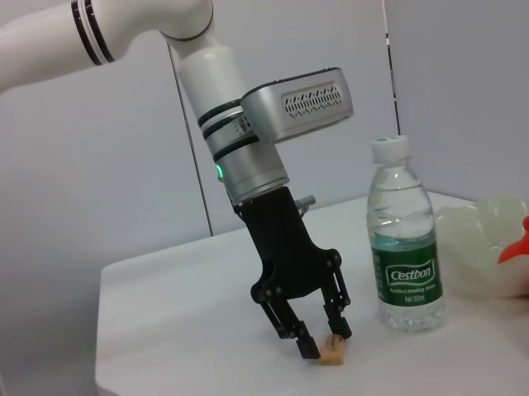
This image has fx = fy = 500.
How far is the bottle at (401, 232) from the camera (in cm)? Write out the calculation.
Actual size ≈ 17.8 cm
Edge pixels: (390, 137), (414, 331)
Size in the image = √((414 - 390)² + (331 - 137)²) = 195 px
Distance = focal length × actual size / size in the image = 500 × 17.8 / 195 = 45.6 cm
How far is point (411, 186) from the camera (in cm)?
44.4
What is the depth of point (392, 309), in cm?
46.8
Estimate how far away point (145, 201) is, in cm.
86.6
